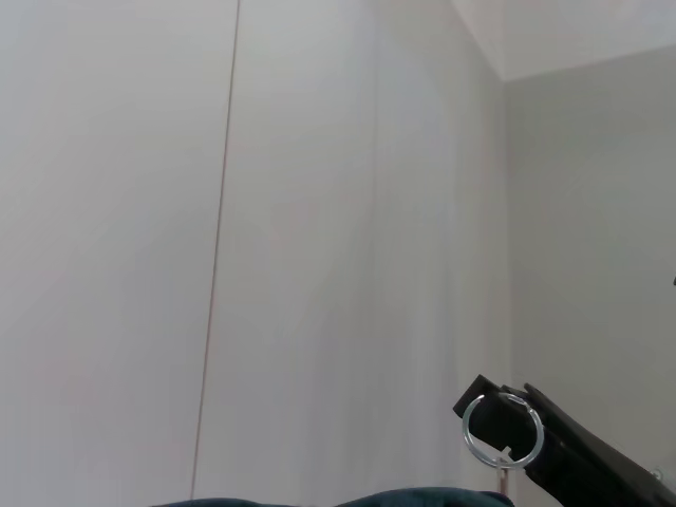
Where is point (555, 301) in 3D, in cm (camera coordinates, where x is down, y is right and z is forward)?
(11.2, 56.2, 162.1)

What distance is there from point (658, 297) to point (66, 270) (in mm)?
1391

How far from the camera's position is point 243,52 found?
2.551 ft

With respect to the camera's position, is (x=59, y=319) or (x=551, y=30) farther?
(x=551, y=30)

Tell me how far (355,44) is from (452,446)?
732 millimetres

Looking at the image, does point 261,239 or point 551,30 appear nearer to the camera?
point 261,239

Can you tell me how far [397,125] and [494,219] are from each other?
0.56 meters

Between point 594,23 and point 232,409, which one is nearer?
point 232,409

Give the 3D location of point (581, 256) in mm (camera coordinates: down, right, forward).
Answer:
(-2, 628, 1623)

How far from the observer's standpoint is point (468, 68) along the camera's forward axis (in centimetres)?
156.5

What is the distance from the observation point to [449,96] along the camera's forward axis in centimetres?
142.2

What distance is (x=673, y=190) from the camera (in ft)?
5.14

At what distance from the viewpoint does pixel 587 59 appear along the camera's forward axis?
1765 mm

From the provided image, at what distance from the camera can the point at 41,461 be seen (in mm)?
495

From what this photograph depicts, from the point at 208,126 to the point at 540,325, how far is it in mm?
1170

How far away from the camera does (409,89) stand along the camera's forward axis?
1.22 m

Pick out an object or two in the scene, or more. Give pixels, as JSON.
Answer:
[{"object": "bag", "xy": [423, 499]}]

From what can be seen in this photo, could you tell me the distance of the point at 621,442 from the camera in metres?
1.46
